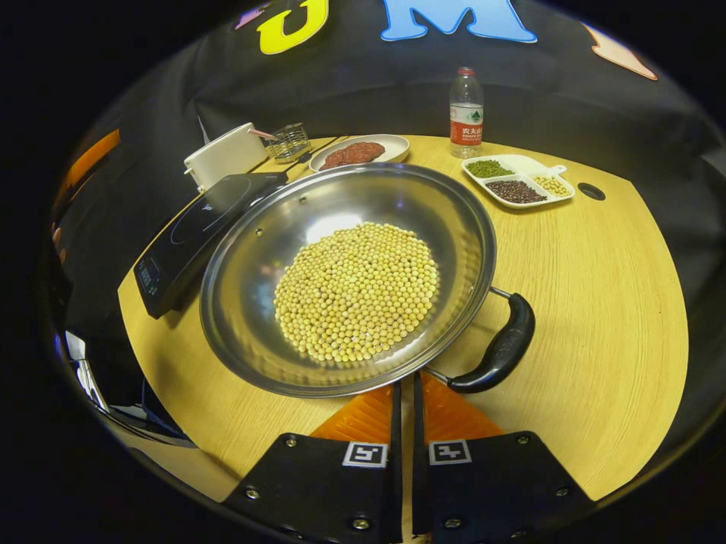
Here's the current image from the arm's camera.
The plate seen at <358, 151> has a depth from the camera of 44.7 centimeters.
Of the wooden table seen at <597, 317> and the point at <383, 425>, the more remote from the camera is the wooden table seen at <597, 317>.
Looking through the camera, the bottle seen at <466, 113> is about 30.7 centimeters away.
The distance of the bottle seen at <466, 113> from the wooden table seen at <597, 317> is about 40.5 centimeters.
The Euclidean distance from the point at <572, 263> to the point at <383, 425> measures 26.2 centimeters.
